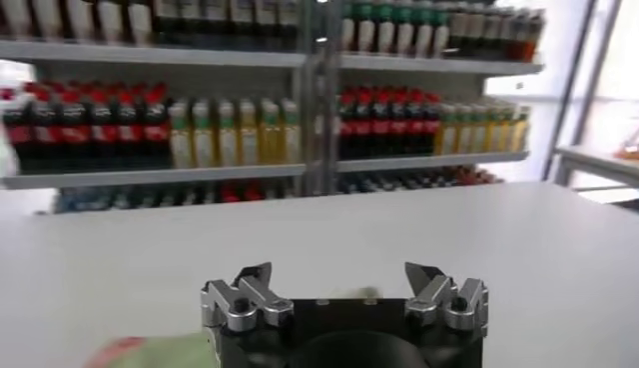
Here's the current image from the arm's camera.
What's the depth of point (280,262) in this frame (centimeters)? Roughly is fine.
Its depth is about 48 cm.
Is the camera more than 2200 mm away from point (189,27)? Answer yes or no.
No
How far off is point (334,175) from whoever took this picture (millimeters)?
1108 mm or so.
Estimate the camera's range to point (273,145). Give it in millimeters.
Estimated at 1117 mm.
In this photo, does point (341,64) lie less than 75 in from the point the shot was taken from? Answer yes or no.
Yes
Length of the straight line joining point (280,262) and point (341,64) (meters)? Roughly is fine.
0.79 m or so.
